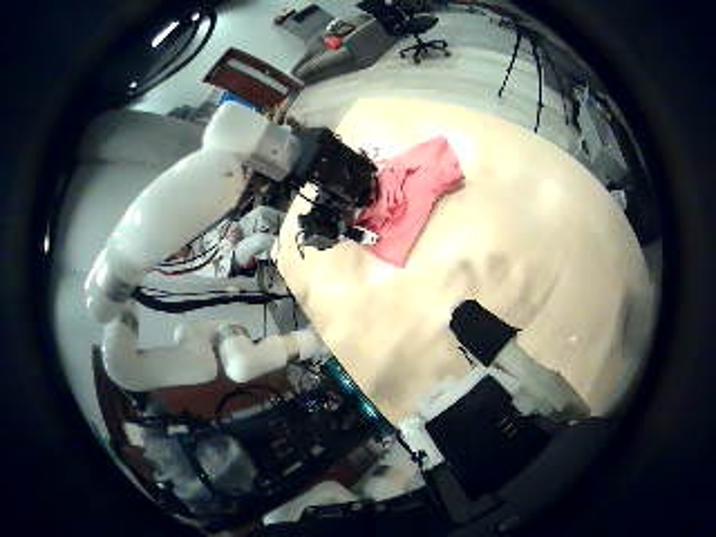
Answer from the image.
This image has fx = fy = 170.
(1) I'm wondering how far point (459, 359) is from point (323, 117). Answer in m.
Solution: 2.912 metres.
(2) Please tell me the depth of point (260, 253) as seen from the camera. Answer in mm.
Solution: 1293 millimetres.
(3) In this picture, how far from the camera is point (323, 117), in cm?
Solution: 192.6 centimetres.
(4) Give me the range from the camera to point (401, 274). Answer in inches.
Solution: 14.1 inches.
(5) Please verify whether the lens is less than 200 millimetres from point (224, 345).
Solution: No.
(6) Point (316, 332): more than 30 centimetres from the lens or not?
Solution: Yes.
